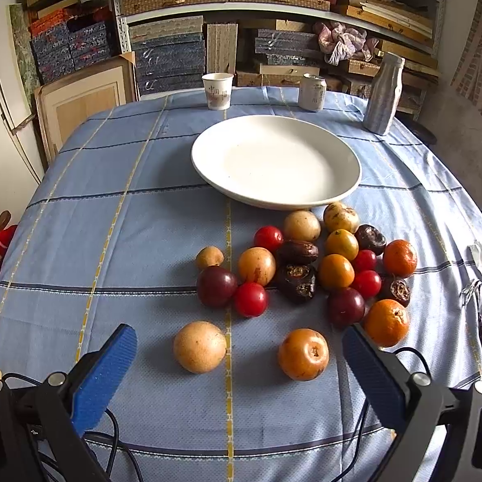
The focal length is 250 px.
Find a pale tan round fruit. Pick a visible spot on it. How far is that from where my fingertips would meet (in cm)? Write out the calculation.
Where the fingertips would meet: pixel (238, 322), depth ~ 13.1 cm
Pale tan round fruit: pixel (200, 347), depth ~ 19.2 cm
Forward = object depth - fingertip depth = 19.2 - 13.1 = 6.1 cm
Right of the fingertips ~ -3.1 cm
Down from the fingertips ~ 3.8 cm
Straight-line distance = sqrt(forward**2 + right**2 + down**2) = sqrt(6.1**2 + (-3.1)**2 + 3.8**2) = 7.8 cm
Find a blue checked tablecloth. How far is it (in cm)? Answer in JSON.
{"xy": [145, 241], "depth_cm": 29.1}
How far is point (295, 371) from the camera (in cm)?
18.1
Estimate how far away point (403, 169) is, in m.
0.39
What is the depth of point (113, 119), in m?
0.52
